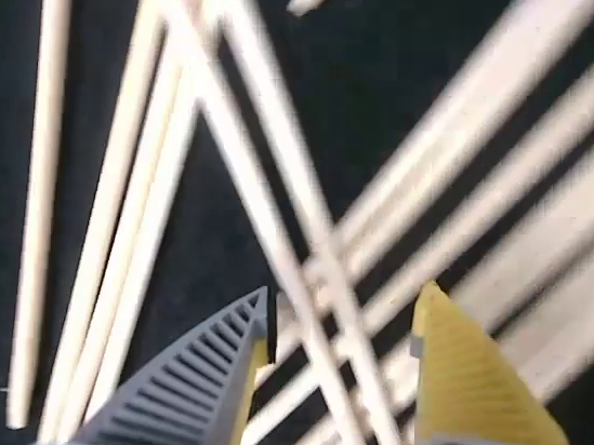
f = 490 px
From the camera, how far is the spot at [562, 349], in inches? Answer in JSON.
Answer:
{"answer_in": 5.2}
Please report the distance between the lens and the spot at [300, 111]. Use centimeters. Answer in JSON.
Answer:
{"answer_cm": 12.2}
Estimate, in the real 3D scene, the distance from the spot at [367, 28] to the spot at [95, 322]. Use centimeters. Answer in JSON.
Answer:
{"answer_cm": 10.5}
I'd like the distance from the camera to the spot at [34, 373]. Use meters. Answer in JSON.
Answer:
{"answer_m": 0.142}
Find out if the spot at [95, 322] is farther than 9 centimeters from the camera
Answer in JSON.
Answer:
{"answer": true}
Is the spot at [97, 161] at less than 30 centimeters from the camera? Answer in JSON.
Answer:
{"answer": true}
